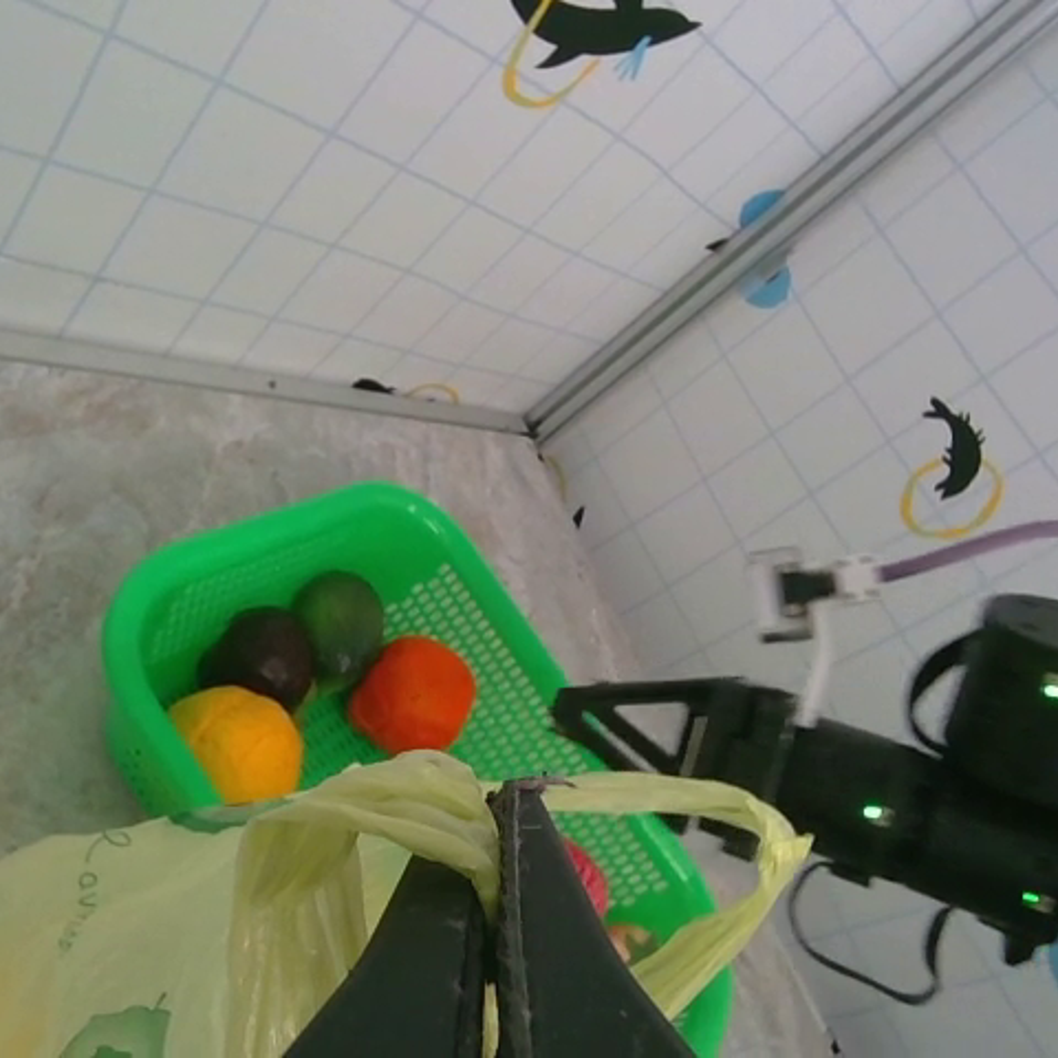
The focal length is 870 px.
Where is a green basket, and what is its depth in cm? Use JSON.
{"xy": [375, 530], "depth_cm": 53.7}
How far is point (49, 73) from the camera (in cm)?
42.5
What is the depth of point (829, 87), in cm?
67.8
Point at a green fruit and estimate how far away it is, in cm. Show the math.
Position in the image: (336, 607)
Opposite edges: (325, 573), (363, 672)
Size in pixels = sqrt((363 - 325)^2 + (672 - 573)^2) = 106 px
Real size ≈ 6.4 cm
Depth = focal length * real size / size in pixels = 870 * 6.4 / 106 = 52.5 cm
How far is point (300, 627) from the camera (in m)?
0.484
